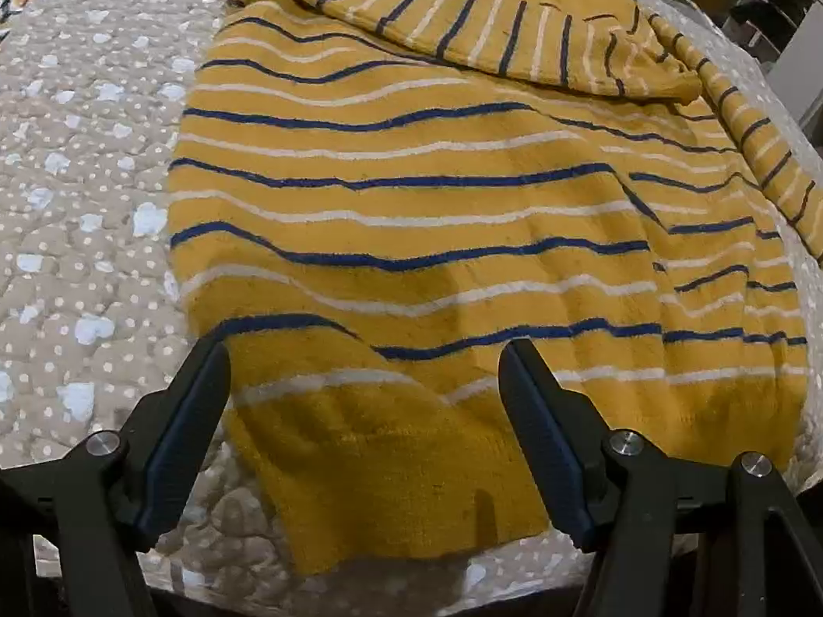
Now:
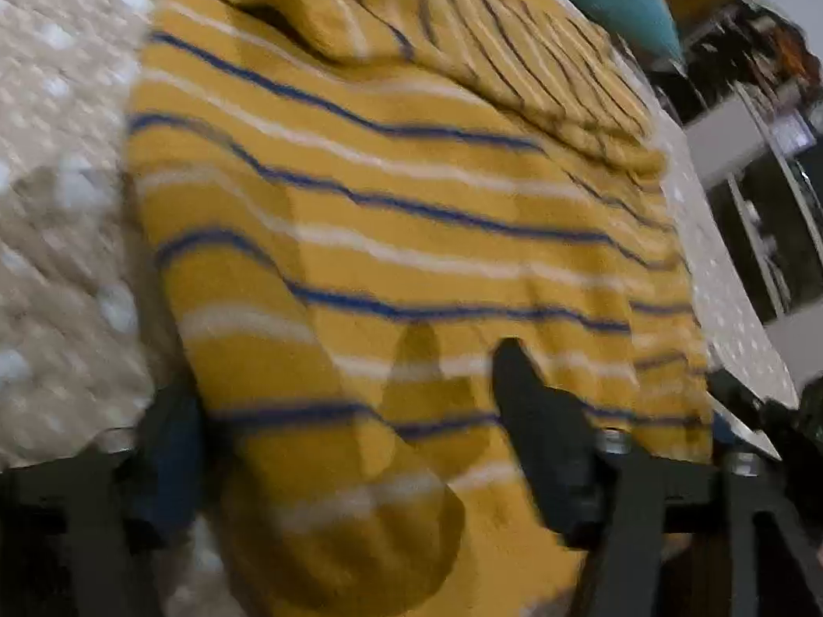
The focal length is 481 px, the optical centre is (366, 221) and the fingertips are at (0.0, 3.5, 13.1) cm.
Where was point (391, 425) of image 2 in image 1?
[390, 349]
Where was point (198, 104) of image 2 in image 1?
[218, 152]
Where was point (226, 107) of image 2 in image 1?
[241, 148]
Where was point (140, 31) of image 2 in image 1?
[178, 111]
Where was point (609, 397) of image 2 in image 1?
[631, 313]
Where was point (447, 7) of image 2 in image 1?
[436, 14]
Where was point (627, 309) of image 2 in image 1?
[651, 230]
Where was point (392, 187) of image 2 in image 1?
[386, 171]
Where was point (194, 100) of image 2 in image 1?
[215, 150]
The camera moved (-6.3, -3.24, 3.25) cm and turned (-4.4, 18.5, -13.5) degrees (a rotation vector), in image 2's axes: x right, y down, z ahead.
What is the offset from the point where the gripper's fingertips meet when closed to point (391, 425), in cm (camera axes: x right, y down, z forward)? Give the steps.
In image 1: (390, 349)
Lens distortion: small
With the camera's turn undone = (390, 349) rotated by (4.4, -18.5, 13.5) degrees = (206, 299)
Disparity in x = 206 - 391 = -185 px
Pixels from centre = 206 - 366 = -160 px
Depth = (focal length · move right - pixels from centre · move ahead) / disparity = (481 · (-6.3) - (-160) · 3.25) / (-185) = (-3030.3 - (-520)) / (-185) = -2510.3 / (-185) = 13.6 cm
Right of the camera ≈ 0.8 cm
Down from the camera ≈ 6.1 cm
From the fingertips = (right, down, depth) - fingertips = (0.8, 6.1, 13.6) - (0.0, 3.5, 13.1) = (0.8, 2.6, 0.5) cm
Between the fingers? no
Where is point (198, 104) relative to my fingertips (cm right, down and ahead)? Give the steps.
In image 1: (218, 152)
Lens distortion: small
With the camera's turn undone = (218, 152) rotated by (4.4, -18.5, 13.5) degrees = (49, 39)
Disparity in x = 49 - 198 = -149 px
Pixels from centre = 49 - 366 = -317 px
Depth = (focal length · move right - pixels from centre · move ahead) / disparity = (481 · (-6.3) - (-317) · 3.25) / (-149) = (-3030.3 - (-1030.25)) / (-149) = -2000.05 / (-149) = 13.4 cm
Right of the camera ≈ -5.0 cm
Down from the camera ≈ -3.5 cm
From the fingertips = (right, down, depth) - fingertips = (-5.0, -3.5, 13.4) - (0.0, 3.5, 13.1) = (-5.0, -7.0, 0.3) cm
Between the fingers? no
